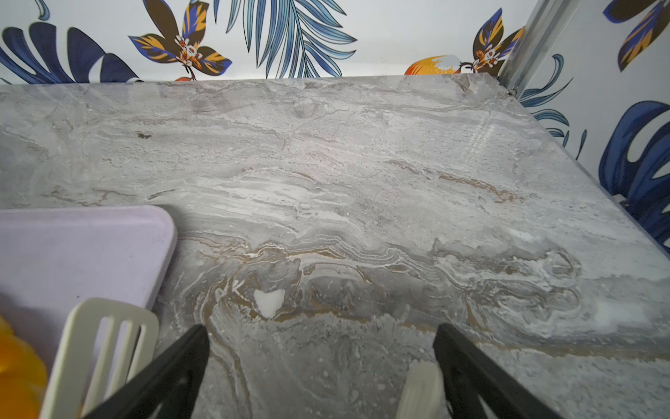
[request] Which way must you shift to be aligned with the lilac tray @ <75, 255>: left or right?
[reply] left
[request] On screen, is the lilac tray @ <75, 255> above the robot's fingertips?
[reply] yes
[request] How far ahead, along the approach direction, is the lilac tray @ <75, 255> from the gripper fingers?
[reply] roughly 3.1 in
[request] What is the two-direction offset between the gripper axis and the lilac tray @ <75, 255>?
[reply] left: 7.6 in / down: 0.9 in
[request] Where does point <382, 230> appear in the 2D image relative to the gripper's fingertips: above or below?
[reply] above
